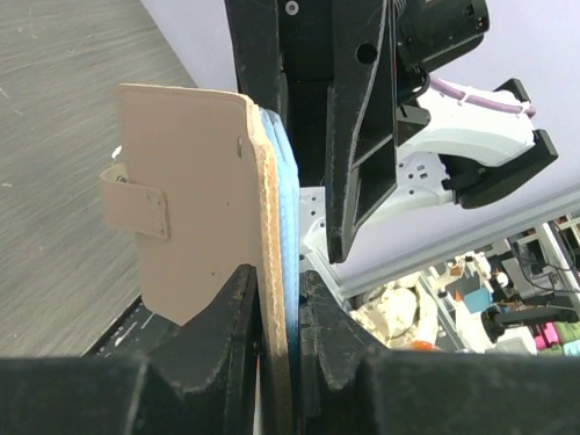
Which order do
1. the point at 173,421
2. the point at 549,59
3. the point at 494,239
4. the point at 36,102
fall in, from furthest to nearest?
the point at 494,239 → the point at 549,59 → the point at 36,102 → the point at 173,421

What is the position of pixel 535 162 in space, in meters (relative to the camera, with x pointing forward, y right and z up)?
(0.490, 0.239, 0.053)

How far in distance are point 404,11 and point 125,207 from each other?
187 millimetres

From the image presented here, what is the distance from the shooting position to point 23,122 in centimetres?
53.7

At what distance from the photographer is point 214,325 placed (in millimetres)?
95

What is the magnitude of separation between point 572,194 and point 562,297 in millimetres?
333

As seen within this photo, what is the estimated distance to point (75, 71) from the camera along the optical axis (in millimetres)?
636

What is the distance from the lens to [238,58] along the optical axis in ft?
0.661

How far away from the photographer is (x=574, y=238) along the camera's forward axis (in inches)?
181.01

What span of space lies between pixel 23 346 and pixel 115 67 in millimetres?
425

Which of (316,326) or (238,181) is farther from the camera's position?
(238,181)

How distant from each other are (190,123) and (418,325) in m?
0.915

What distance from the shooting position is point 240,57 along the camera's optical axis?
0.659ft

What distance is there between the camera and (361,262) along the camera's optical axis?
3.197 feet

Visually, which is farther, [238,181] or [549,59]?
[549,59]

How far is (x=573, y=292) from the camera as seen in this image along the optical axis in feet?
3.208

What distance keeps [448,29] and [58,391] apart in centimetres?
29.2

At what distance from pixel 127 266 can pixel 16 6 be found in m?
0.344

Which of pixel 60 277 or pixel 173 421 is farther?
pixel 60 277

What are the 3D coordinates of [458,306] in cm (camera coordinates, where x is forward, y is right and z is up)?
(152.7, 51.1, -27.1)

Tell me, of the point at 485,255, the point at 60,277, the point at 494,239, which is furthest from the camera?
the point at 485,255

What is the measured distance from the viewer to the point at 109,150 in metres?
0.632

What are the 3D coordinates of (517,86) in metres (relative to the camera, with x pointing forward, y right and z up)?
(0.508, 0.231, 0.133)
